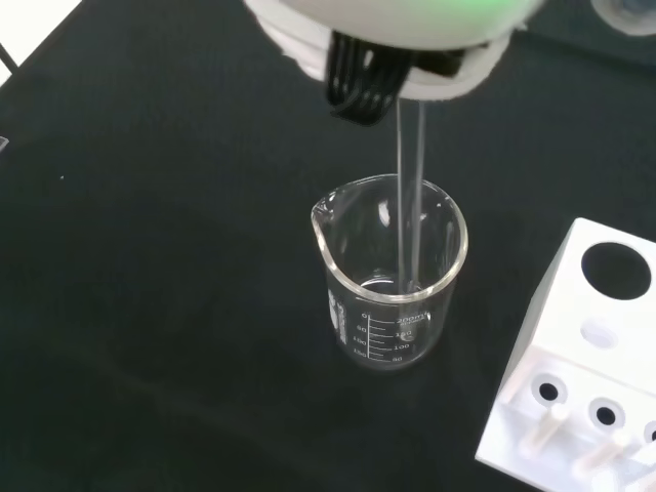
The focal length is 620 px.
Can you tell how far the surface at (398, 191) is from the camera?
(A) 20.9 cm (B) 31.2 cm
(B) 31.2 cm

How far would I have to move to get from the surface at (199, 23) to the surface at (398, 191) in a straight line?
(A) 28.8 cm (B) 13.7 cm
(A) 28.8 cm

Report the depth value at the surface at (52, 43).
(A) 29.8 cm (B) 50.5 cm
(B) 50.5 cm

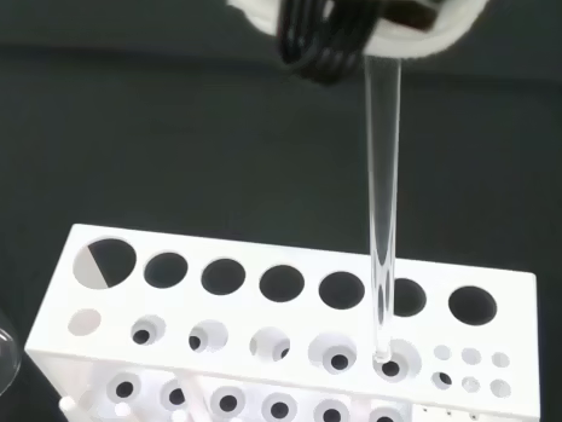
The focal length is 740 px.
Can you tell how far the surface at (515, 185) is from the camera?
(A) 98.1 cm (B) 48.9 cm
(B) 48.9 cm

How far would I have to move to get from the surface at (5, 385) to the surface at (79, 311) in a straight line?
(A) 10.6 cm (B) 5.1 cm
(A) 10.6 cm

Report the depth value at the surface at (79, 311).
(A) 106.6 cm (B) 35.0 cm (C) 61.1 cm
(B) 35.0 cm

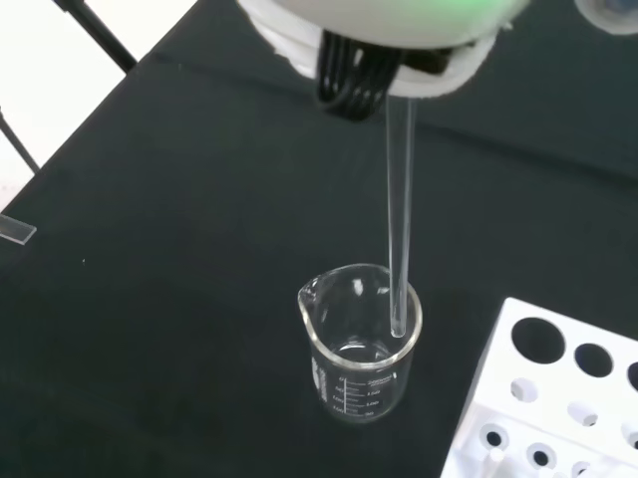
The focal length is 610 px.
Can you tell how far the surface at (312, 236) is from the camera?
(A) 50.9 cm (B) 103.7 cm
(A) 50.9 cm

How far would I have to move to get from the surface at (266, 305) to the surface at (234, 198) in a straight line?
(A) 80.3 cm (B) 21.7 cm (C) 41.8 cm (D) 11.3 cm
(D) 11.3 cm

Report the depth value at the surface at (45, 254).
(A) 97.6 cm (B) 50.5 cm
(B) 50.5 cm

